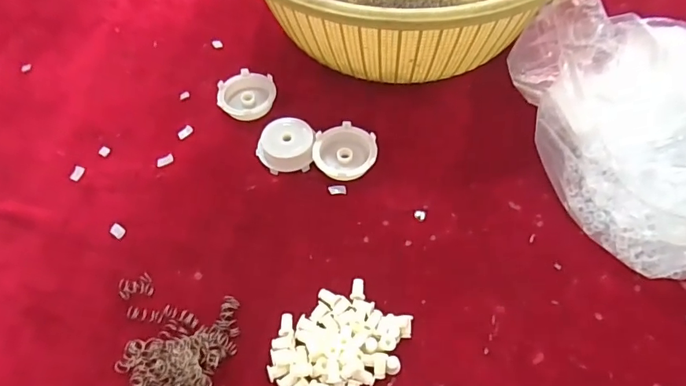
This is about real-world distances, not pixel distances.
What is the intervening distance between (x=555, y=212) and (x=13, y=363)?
0.447 m

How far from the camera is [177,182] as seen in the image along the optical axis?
43.1cm

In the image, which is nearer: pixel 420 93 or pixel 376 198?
pixel 376 198

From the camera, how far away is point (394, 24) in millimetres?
361

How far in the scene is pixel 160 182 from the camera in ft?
1.414

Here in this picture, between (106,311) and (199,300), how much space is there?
73mm

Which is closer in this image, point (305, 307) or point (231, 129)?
point (305, 307)

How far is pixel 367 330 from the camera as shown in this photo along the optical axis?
338mm

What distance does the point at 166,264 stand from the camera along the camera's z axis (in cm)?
38.4

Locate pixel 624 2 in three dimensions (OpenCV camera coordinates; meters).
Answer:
(0.342, -0.232, 0.561)

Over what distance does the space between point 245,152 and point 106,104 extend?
0.570ft

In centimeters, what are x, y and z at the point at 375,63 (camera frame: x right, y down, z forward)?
(3.0, -12.2, 43.2)

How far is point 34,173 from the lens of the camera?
44.2 centimetres

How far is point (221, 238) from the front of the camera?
15.68 inches

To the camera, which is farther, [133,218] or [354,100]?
[354,100]

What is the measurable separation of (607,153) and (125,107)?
1.518ft

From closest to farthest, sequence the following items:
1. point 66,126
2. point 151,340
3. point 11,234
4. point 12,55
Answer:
point 151,340 < point 11,234 < point 66,126 < point 12,55

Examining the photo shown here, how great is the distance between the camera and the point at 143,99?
0.491 m

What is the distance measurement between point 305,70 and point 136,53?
7.98 inches

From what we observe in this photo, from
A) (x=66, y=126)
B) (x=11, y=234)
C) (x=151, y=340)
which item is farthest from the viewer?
(x=66, y=126)

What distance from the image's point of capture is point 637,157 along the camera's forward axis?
0.356m

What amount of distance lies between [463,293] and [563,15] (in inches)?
10.15

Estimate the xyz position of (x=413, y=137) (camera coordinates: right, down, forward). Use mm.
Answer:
(68, -53, 444)
